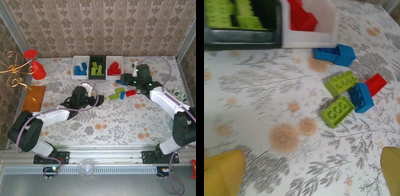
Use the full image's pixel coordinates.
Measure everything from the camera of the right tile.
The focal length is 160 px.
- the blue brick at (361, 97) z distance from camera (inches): 11
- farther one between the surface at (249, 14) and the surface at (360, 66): surface at (360, 66)
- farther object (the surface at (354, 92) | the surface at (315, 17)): surface at (315, 17)
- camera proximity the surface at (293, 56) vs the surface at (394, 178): surface at (394, 178)
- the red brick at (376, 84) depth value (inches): 13
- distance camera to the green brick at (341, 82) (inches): 12
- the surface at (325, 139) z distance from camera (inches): 10
